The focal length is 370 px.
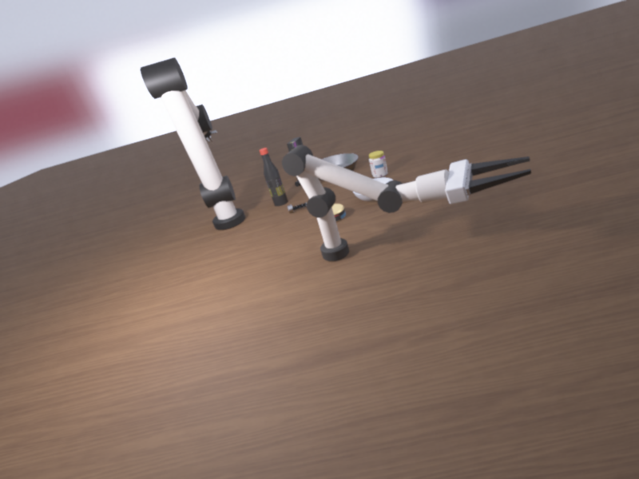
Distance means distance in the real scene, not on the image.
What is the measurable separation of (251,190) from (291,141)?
12.50 inches

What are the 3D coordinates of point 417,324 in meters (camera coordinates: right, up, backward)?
(0.190, -0.165, -0.714)

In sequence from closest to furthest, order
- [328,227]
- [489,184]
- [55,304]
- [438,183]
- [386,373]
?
[386,373] → [489,184] → [438,183] → [328,227] → [55,304]

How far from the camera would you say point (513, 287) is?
0.733 m

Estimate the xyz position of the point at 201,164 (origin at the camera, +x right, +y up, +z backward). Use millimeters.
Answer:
(-415, 266, -1299)

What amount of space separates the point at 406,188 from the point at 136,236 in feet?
4.231

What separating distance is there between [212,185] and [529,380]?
114.8 cm

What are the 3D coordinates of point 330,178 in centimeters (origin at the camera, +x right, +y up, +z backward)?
(2.6, 14.9, -89.8)

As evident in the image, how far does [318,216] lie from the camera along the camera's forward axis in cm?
94.9

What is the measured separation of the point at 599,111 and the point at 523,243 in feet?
3.483

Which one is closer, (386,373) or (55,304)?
(386,373)

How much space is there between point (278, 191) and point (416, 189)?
0.747 m

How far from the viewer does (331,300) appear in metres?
0.853

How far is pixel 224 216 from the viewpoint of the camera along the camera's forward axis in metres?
1.425

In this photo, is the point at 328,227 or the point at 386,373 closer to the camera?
the point at 386,373

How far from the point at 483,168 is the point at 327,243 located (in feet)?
1.390

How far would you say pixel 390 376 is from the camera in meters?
0.625

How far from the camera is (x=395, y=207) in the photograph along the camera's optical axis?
0.876m

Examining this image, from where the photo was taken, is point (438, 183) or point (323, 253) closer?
point (438, 183)

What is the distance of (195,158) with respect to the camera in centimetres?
128.6

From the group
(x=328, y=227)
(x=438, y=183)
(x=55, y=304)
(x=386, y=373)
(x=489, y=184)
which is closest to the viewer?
(x=386, y=373)

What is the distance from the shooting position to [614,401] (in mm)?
494

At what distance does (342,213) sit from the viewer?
3.994ft
